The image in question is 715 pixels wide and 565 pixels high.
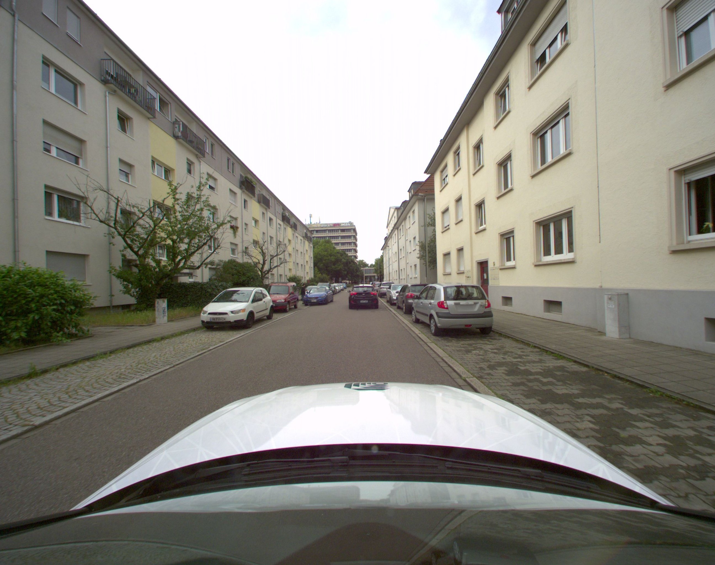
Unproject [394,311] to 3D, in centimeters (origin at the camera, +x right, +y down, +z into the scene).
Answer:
(170, 158, 1405)

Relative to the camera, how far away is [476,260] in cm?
1440

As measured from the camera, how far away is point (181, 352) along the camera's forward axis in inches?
261

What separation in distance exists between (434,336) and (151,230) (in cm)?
1525

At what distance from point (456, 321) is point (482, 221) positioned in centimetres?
916

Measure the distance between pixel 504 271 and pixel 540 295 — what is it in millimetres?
2593

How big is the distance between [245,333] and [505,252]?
35.9ft

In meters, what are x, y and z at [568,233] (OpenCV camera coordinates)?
(6.25, -1.43, 8.14)

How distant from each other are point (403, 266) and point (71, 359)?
35070 mm

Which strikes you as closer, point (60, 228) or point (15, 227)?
point (15, 227)

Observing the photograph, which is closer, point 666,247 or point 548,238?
point 666,247

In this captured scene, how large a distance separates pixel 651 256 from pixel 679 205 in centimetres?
100

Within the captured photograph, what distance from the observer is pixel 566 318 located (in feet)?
26.0

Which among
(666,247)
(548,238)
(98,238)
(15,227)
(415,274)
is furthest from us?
(415,274)

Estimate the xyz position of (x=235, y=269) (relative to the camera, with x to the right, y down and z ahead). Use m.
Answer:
(-11.34, -0.98, 23.81)

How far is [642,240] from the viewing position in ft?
18.4

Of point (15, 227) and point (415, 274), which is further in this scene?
point (415, 274)

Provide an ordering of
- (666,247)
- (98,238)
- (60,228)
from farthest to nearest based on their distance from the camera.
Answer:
(98,238) → (60,228) → (666,247)

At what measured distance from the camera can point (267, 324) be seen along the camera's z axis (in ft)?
35.6

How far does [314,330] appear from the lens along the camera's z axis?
8.77 metres

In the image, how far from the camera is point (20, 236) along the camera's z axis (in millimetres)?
10376

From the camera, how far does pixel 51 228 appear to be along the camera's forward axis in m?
11.5

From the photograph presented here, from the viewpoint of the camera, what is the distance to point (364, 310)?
15.0 meters
